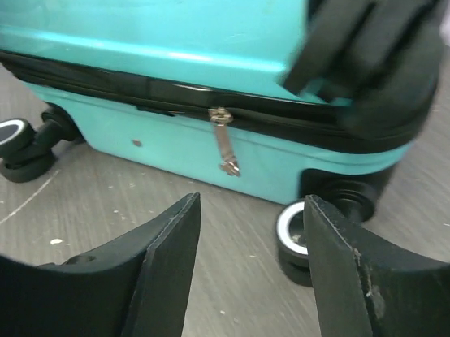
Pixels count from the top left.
[request] If a plan requires the black wheel at [17, 133] to be left of the gripper in the camera view, is that requirement met? Answer in JSON.
[reply] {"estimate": "yes"}
[request] If a scanner moves across this frame left to right, which of the zipper at [221, 117] or the black wheel at [17, 133] gets scanned earlier? Answer in JSON.
[reply] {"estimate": "the black wheel"}
